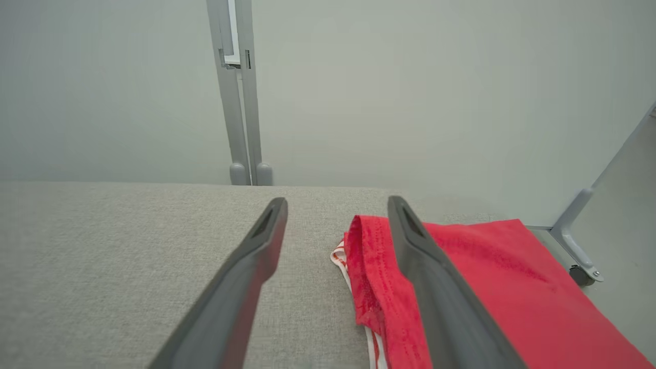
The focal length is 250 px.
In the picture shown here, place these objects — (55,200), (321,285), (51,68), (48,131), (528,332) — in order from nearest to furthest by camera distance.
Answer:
(528,332)
(321,285)
(55,200)
(51,68)
(48,131)

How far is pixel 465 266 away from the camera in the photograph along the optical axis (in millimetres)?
207

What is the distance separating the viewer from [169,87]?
53.4 cm

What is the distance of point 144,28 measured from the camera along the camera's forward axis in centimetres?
46.8

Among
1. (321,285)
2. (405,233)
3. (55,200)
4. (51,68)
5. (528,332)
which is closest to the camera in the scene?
(405,233)

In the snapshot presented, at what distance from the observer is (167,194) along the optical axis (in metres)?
0.342

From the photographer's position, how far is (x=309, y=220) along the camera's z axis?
1.037 ft

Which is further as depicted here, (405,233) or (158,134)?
(158,134)

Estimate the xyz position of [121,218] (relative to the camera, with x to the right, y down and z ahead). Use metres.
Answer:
(-0.240, 0.042, 0.290)

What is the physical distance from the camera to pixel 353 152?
653 mm

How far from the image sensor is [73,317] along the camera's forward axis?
0.190 meters

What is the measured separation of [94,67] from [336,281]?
641 millimetres

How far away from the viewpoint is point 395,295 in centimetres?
18.5

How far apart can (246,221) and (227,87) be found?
0.371 metres

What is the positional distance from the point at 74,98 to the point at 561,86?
109.2 centimetres

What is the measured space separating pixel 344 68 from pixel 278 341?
50.9cm

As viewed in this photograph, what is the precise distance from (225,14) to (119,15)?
0.197 meters

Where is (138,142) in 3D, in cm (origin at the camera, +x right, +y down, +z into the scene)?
(-44.9, -9.7, 59.5)

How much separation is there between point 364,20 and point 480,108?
34.0 centimetres

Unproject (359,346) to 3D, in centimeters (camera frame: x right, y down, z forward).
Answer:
(2.5, 13.0, 19.8)

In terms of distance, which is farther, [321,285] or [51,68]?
[51,68]

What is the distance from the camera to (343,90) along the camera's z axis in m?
0.565
